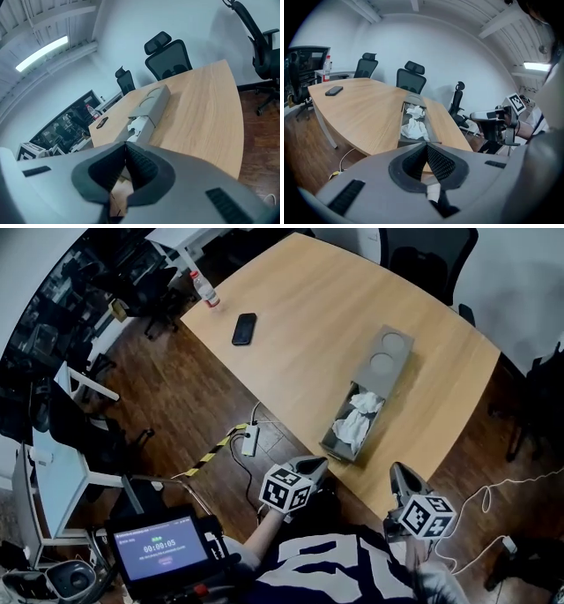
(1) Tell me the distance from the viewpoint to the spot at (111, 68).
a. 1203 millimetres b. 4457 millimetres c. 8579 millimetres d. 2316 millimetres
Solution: d
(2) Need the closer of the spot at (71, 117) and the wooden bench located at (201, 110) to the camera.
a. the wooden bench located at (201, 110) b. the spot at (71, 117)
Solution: a
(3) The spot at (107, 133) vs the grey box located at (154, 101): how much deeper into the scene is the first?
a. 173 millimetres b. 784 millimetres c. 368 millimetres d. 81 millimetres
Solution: a
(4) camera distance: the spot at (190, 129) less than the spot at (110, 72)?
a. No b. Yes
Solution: b
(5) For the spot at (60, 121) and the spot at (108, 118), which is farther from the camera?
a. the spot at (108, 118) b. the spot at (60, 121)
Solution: b
